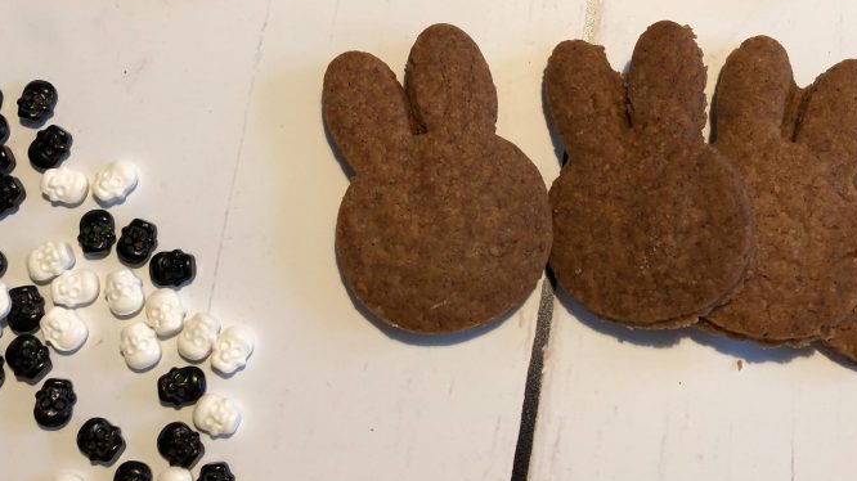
In reality, the brown gingerbread cookie at (x=644, y=184) is thirty-six millimetres wide.
End to end, the brown gingerbread cookie at (x=644, y=184) spans about fifty-five millimetres.
